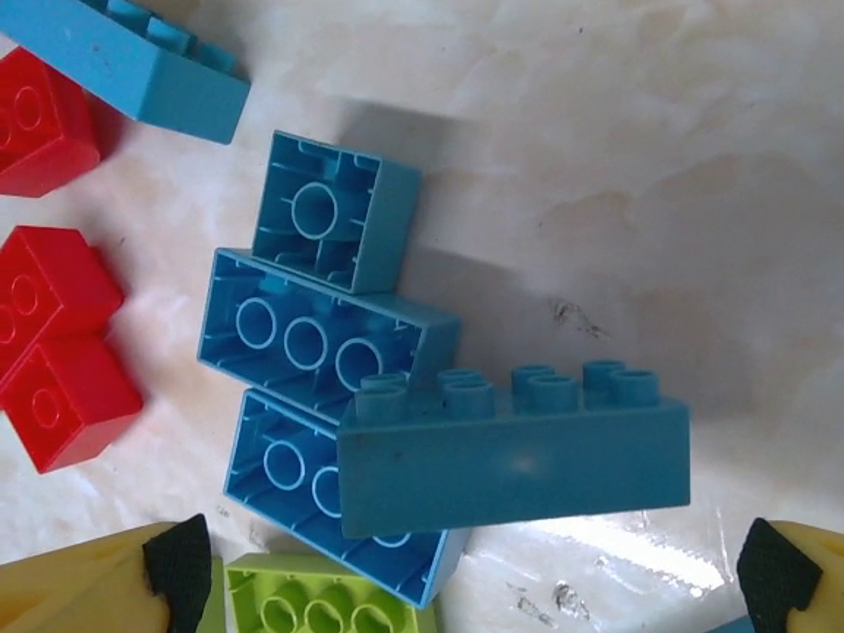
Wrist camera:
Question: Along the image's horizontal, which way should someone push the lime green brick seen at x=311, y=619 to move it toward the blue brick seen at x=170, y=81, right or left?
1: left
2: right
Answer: 1

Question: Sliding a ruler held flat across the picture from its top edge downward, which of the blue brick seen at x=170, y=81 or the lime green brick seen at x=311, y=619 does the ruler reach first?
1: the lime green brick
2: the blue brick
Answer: 2

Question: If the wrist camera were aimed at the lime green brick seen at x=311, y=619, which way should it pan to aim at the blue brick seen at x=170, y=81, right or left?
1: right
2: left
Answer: 2

